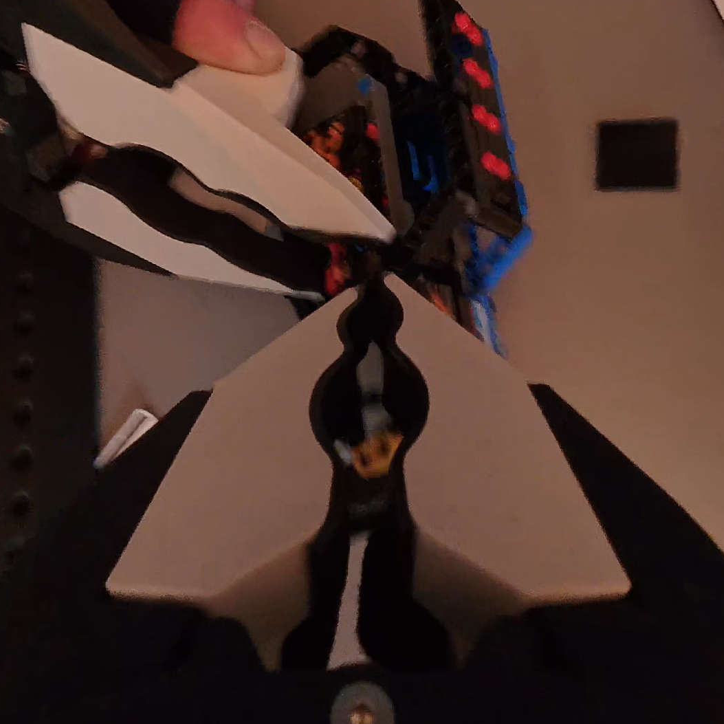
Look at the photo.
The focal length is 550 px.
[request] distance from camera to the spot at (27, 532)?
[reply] 259 millimeters.
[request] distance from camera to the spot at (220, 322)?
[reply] 273 millimeters.
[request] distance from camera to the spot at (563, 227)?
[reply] 240 millimeters.
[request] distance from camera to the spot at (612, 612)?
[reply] 63 millimeters.
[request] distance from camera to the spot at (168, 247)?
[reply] 175 millimeters.
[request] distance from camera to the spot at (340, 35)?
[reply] 192 millimeters.
